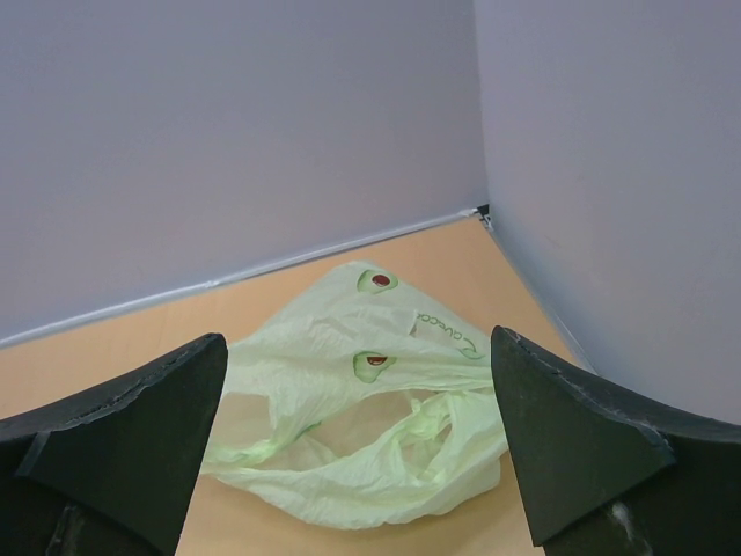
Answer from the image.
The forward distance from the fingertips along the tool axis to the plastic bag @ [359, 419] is 6 in.
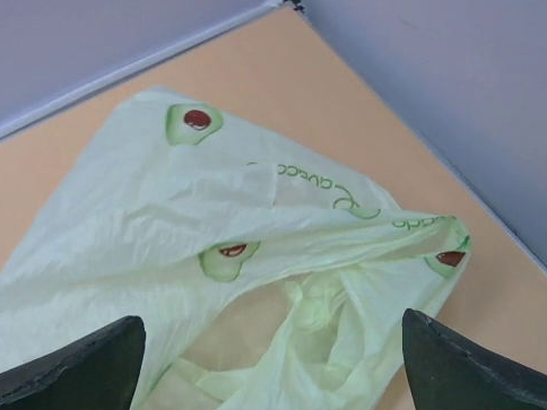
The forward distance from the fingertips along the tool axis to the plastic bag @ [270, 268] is 5 in.
